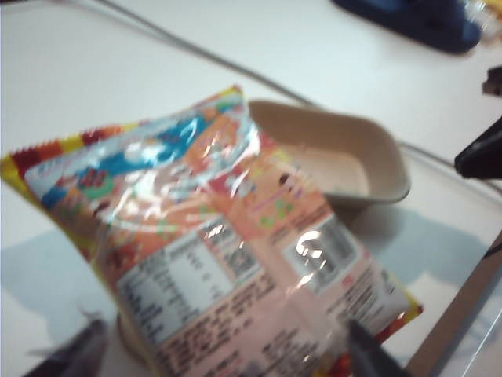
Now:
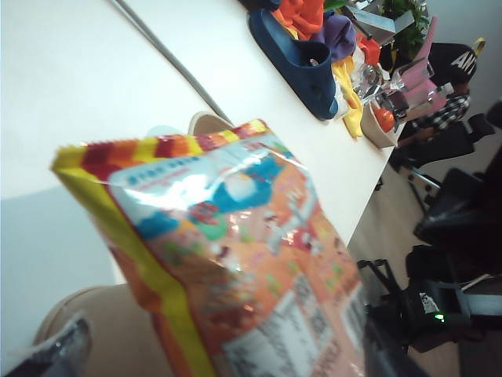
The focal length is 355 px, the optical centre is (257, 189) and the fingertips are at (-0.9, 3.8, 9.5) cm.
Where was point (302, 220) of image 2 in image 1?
[226, 165]
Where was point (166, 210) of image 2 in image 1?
[59, 184]
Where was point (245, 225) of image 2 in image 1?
[139, 181]
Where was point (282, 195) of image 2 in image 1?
[202, 148]
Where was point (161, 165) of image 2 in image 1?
[73, 152]
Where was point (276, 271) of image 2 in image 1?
[174, 216]
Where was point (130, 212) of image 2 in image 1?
[37, 193]
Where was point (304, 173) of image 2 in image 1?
[237, 121]
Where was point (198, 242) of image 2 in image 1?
[80, 203]
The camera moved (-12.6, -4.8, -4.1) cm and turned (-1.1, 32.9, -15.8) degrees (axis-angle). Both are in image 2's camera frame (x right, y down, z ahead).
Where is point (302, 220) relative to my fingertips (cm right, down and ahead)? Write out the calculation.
Match in image 1: (226, 165)
Lens distortion: small
With the camera's turn undone = (226, 165) rotated by (1.1, -32.9, 15.8) degrees = (-4, 108)
Parallax in x = -4 - 302 = -306 px
Pixels from centre = -4 - 257 = -261 px
Depth = (focal length × move right - pixels from centre × move ahead) / parallax = (355 × (-12.6) - (-261) × (-4.1)) / (-306) = (-4473 - 1070.1) / (-306) = -5543.1 / (-306) = 18.1 cm
Right of the camera = (x - centre x) × depth / focal length = (302 - 257) × 18.1 / 355 = 2.3 cm
Down from the camera = (y - centre y) × depth / focal length = (220 - 189) × 18.1 / 355 = 1.6 cm
Offset = (right, down, depth) - fingertips = (2.3, 1.6, 18.1) - (-0.9, 3.8, 9.5) = (3.2, -2.2, 8.6) cm
Between the fingers? no
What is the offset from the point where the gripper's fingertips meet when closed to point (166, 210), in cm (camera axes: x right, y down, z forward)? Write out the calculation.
Match in image 1: (59, 184)
Lens distortion: small
With the camera's turn undone = (59, 184) rotated by (1.1, -32.9, 15.8) degrees = (-385, 26)
Parallax in x = -385 - 166 = -551 px
Pixels from centre = -385 - 257 = -642 px
Depth = (focal length × move right - pixels from centre × move ahead) / parallax = (355 × (-12.6) - (-642) × (-4.1)) / (-551) = (-4473 - 2632.2) / (-551) = -7105.2 / (-551) = 12.9 cm
Right of the camera = (x - centre x) × depth / focal length = (166 - 257) × 12.9 / 355 = -3.3 cm
Down from the camera = (y - centre y) × depth / focal length = (210 - 189) × 12.9 / 355 = 0.8 cm
Offset = (right, down, depth) - fingertips = (-3.3, 0.8, 12.9) - (-0.9, 3.8, 9.5) = (-2.4, -3.0, 3.4) cm
Between the fingers? no
